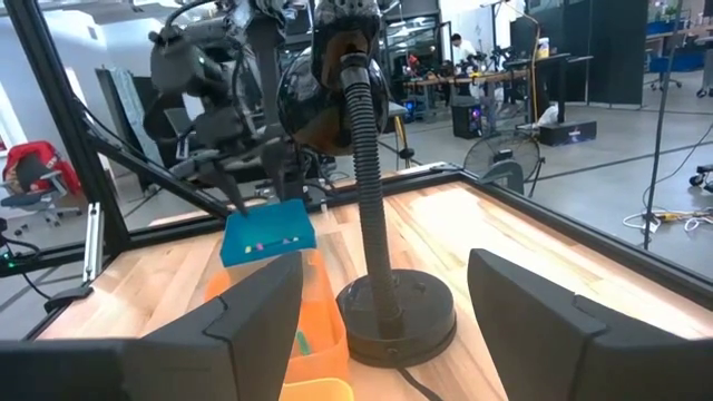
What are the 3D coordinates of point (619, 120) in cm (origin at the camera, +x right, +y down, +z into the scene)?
(335.8, -104.8, 450.7)

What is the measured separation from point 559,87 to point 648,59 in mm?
1310

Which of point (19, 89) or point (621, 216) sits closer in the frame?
point (621, 216)

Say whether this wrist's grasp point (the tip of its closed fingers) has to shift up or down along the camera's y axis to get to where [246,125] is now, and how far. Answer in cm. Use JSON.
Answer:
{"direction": "up", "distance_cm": 11.7}

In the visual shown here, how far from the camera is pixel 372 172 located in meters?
0.294

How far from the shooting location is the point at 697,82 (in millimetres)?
4561

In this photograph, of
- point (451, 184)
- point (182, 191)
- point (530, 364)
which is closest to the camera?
point (530, 364)

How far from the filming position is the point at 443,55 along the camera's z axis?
4.907 metres

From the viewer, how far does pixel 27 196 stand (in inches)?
189.43

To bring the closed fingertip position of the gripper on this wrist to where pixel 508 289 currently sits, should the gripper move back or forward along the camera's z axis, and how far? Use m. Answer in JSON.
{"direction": "back", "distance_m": 0.026}

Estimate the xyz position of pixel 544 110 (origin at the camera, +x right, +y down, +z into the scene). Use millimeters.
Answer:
(2369, -1159, 4463)

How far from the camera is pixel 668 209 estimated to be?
7.553 feet

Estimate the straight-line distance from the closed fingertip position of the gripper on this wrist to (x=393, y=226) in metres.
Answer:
0.529

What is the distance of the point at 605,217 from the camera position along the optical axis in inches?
90.88

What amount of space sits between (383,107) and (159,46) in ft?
0.915

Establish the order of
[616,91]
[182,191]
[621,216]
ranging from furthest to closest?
[616,91] > [621,216] > [182,191]

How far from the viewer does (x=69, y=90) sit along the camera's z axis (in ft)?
2.063

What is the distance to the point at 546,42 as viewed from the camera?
13.531 feet

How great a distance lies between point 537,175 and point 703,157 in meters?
1.444

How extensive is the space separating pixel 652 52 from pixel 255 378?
600.4 cm

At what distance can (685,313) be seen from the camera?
1.108ft

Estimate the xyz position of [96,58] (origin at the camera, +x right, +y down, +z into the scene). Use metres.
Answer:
(-3.190, -1.803, 4.425)

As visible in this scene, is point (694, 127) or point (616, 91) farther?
point (616, 91)

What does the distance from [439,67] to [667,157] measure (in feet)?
9.345

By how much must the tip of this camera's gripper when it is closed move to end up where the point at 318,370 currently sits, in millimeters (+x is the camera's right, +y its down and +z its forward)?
(-37, 103, 154)
